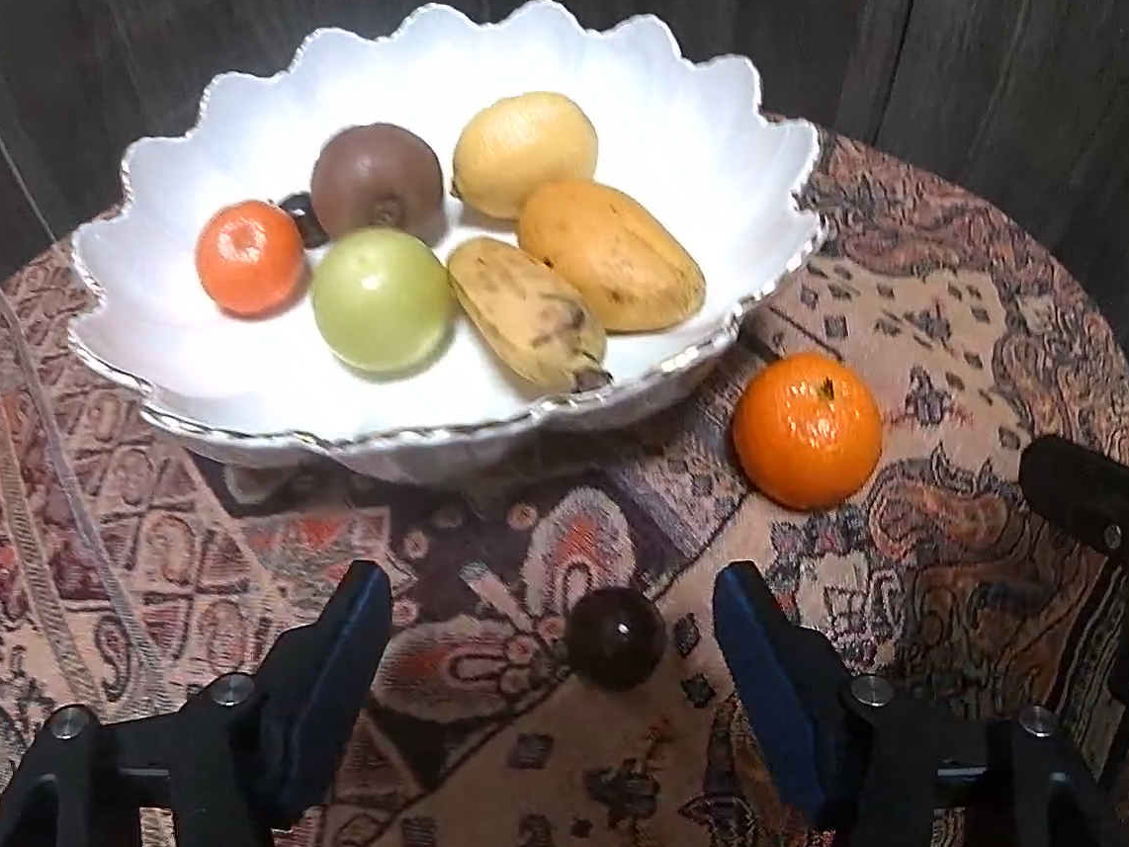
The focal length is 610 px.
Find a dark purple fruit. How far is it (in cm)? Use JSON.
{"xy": [616, 637], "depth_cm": 14.2}
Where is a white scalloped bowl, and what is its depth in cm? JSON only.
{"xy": [248, 391], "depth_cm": 19.6}
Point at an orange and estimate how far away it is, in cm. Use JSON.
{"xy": [808, 423], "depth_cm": 16.1}
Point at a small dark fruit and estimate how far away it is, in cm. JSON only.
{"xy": [380, 173], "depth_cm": 21.1}
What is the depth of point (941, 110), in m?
0.284
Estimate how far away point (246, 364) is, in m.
0.208
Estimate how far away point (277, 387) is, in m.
0.203
